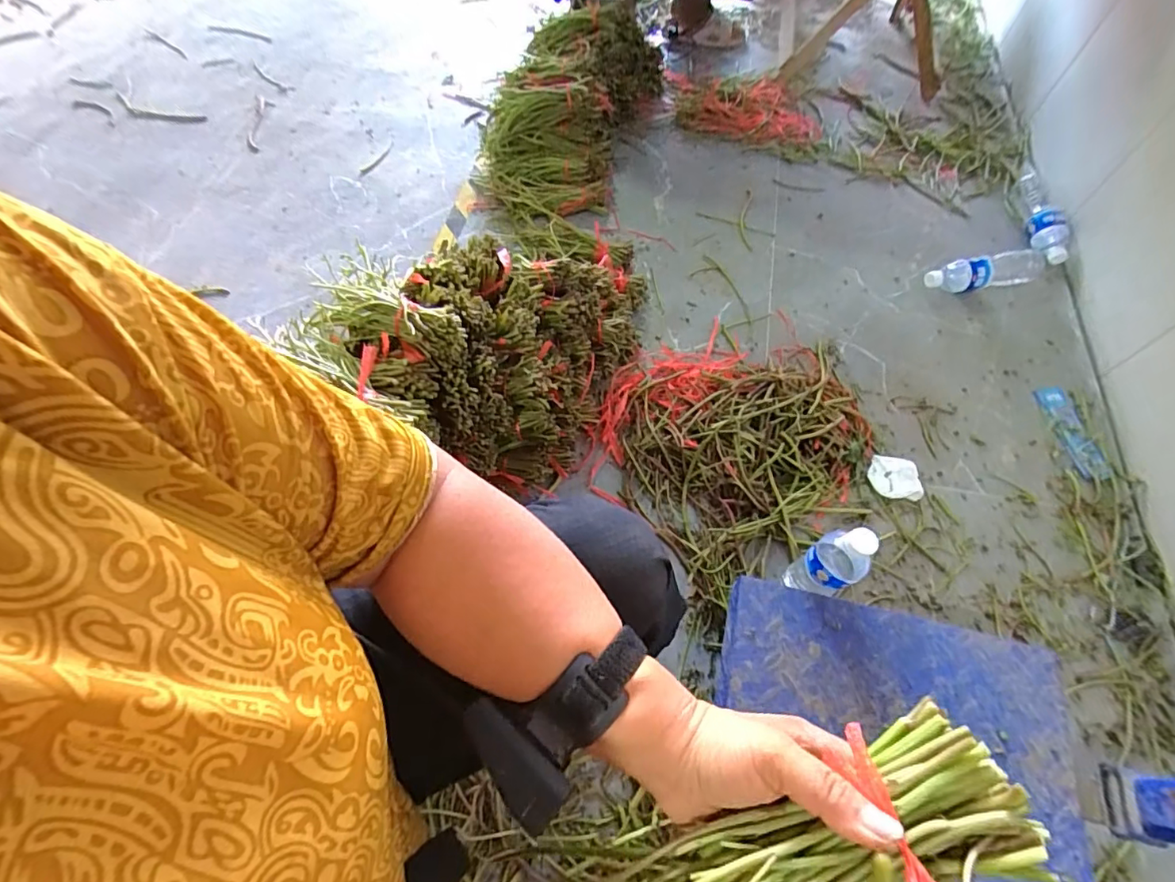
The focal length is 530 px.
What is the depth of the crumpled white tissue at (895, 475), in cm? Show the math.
Edge pixels: (867, 478), (920, 478)
Actual size ≈ 8.8 cm
Size in pixels = 920 − 867 = 53 px
Depth = focal length × actual size ÷ size in pixels = 530 × 8.8 ÷ 53 = 88.0 cm
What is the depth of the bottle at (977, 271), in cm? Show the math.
Edge pixels: (923, 283), (1046, 263)
Actual size ≈ 25.3 cm
Size in pixels = √((1046 − 923)² + (283 − 263)²) = 125 px
Depth = focal length × actual size ÷ size in pixels = 530 × 25.3 ÷ 125 = 107.3 cm
